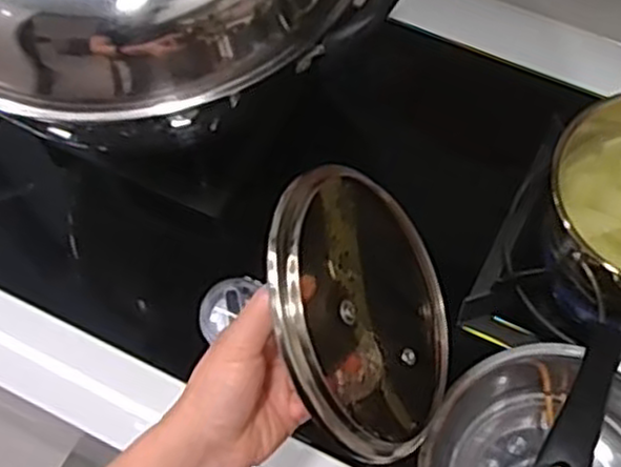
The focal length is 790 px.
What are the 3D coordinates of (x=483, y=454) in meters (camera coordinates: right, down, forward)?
(0.139, 0.178, 0.619)

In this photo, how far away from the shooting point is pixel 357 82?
3.580 ft

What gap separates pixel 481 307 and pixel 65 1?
390 mm

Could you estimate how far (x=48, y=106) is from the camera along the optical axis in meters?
0.576

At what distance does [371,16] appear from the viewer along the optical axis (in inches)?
21.16

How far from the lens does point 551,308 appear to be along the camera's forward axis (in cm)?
67.7

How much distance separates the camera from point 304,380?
0.399 m

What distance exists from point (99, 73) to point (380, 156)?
0.595 meters

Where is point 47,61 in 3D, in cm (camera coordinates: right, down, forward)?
(-19.2, -12.6, 59.5)

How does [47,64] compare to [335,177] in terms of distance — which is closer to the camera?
[335,177]

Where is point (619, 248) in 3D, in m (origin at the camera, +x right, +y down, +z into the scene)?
(0.237, 0.012, 0.590)

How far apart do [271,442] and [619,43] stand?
58.0cm

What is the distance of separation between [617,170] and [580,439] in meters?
0.255

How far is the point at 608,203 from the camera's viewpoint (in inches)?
23.89

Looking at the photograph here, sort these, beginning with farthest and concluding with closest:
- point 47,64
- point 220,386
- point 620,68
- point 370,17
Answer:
point 620,68, point 47,64, point 370,17, point 220,386

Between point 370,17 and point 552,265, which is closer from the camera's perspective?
point 370,17

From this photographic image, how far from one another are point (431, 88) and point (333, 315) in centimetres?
71.6

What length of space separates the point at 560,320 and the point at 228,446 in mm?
347

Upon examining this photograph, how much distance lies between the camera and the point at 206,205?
0.712 metres

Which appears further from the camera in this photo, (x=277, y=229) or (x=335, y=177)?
(x=335, y=177)

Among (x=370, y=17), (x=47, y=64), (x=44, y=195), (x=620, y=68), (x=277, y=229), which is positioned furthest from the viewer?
(x=44, y=195)

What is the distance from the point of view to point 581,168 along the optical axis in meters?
0.624

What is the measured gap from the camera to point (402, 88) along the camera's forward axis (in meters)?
1.103
